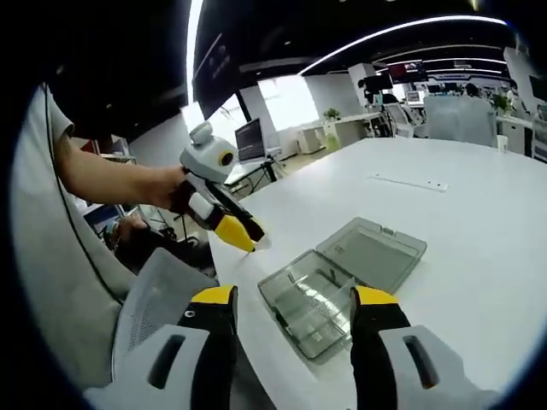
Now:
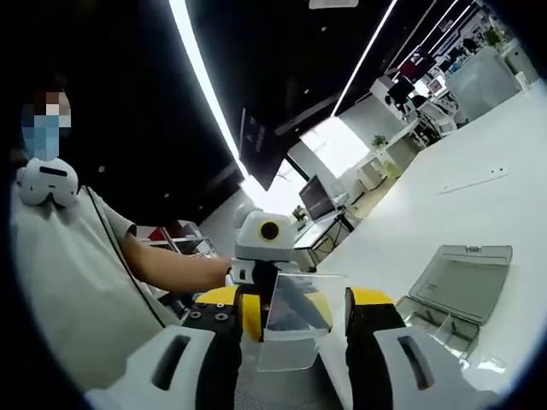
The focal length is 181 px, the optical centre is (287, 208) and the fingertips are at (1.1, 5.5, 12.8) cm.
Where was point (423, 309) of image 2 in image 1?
[327, 267]
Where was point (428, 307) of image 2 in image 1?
[333, 266]
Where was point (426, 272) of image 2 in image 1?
[336, 234]
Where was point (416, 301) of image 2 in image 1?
[322, 258]
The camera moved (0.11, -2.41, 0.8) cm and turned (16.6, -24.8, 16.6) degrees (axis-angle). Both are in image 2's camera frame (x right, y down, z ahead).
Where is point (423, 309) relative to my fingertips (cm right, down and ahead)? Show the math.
In image 1: (327, 267)
Lens distortion: too large to triangulate
Depth ≈ 18.6 cm
Right of the camera ≈ 20.9 cm
Down from the camera ≈ 15.7 cm
From the fingertips = (right, down, depth) - fingertips = (20.9, 15.7, 18.6) - (1.1, 5.5, 12.8) = (19.8, 10.2, 5.8) cm
Between the fingers? no
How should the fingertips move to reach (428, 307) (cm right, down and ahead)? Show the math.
In image 1: (333, 266)
Lens distortion: too large to triangulate
Depth ≈ 17.2 cm
Right of the camera ≈ 20.5 cm
Down from the camera ≈ 14.4 cm
From the fingertips = (right, down, depth) - fingertips = (20.5, 14.4, 17.2) - (1.1, 5.5, 12.8) = (19.4, 8.9, 4.4) cm
Between the fingers? no
